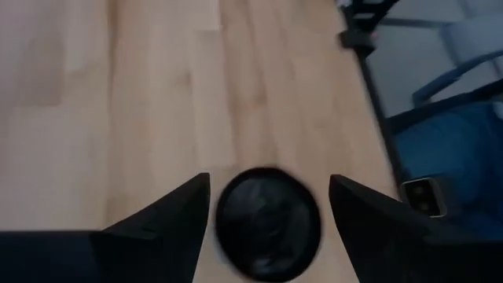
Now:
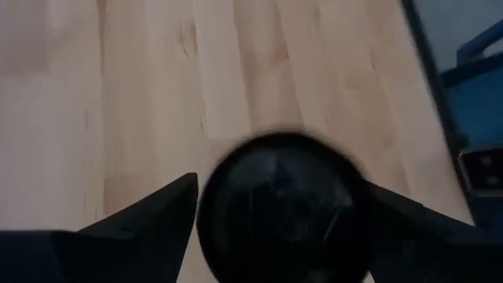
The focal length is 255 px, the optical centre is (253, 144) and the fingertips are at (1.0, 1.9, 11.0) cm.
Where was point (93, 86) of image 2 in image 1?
[101, 117]
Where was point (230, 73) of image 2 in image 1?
[219, 111]
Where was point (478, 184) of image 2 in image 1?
[415, 207]
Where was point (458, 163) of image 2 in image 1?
[401, 191]
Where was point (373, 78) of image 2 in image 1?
[335, 120]
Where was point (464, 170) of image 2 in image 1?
[405, 196]
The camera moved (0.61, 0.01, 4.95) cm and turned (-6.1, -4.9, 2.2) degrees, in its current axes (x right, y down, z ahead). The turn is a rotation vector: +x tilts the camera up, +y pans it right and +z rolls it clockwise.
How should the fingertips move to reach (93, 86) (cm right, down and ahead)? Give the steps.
In image 1: (101, 117)
Lens distortion: small
Corrected for the turn = (101, 117) rotated by (6.1, 4.9, -2.2) degrees = (126, 96)
Shift in x = 126 − 93 = 33 px
Pixels from centre = 126 − 253 = -127 px
Depth = (focal length × move right − pixels from centre × move ahead) / shift = (255 × 0.61 − (-127) × 4.95) / 33 = (155.55 − (-628.65)) / 33 = 784.2 / 33 = 23.8 cm
Right of the camera = (x − centre x) × depth / focal length = (93 − 253) × 23.8 / 255 = -14.9 cm
Down from the camera = (y − centre y) × depth / focal length = (86 − 144) × 23.8 / 255 = -5.4 cm
From the fingertips = (right, down, depth) − fingertips = (-14.9, -5.4, 23.8) − (1.0, 1.9, 11.0) = (-15.9, -7.3, 12.8) cm
Between the fingers? no
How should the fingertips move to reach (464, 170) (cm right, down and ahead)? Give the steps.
In image 1: (405, 196)
Lens distortion: small
Corrected for the turn = (405, 196) rotated by (6.1, 4.9, -2.2) degrees = (435, 164)
Shift in x = 435 − 464 = -29 px
Pixels from centre = 435 − 253 = 182 px
Depth = (focal length × move right − pixels from centre × move ahead) / shift = (255 × 0.61 − 182 × 4.95) / (-29) = (155.55 − 900.9) / (-29) = -745.35 / (-29) = 25.7 cm
Right of the camera ≈ 21.6 cm
Down from the camera ≈ 2.7 cm
From the fingertips = (right, down, depth) − fingertips = (21.6, 2.7, 25.7) − (1.0, 1.9, 11.0) = (20.6, 0.8, 14.7) cm
Between the fingers? no
